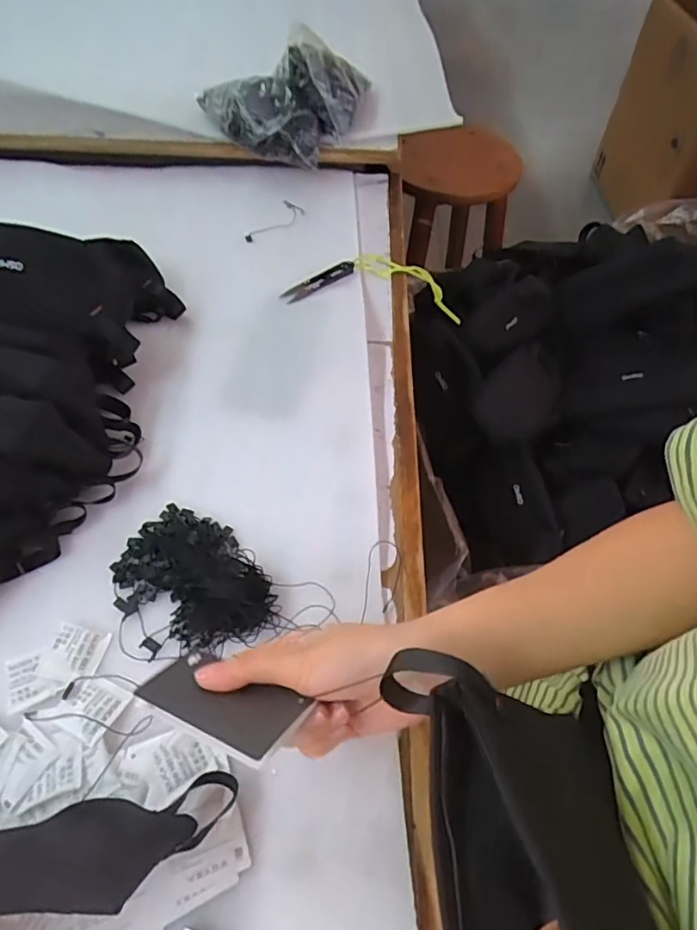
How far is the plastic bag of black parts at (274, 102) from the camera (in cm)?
71.4
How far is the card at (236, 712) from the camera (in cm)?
30.3
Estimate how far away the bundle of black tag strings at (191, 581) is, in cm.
42.6
